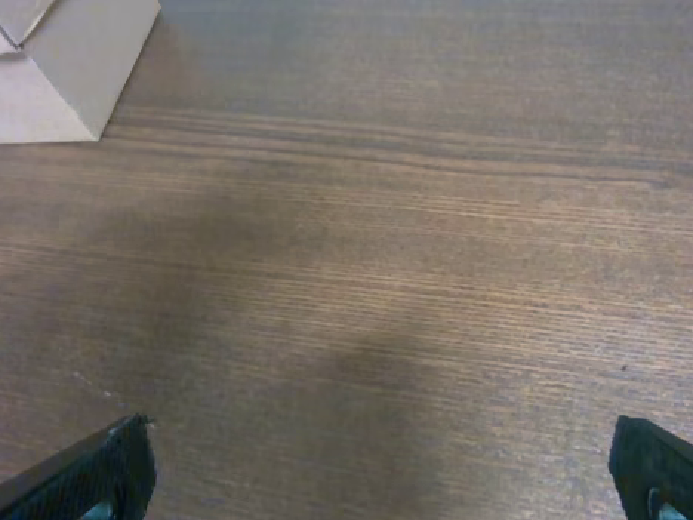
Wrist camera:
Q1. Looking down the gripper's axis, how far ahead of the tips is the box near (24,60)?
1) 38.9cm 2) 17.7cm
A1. 2) 17.7cm

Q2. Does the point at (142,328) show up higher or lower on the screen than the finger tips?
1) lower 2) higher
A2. 2) higher

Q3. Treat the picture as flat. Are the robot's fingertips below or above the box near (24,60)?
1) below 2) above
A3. 1) below

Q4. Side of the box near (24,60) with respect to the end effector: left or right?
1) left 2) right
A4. 1) left

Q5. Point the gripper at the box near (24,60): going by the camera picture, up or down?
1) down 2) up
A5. 2) up

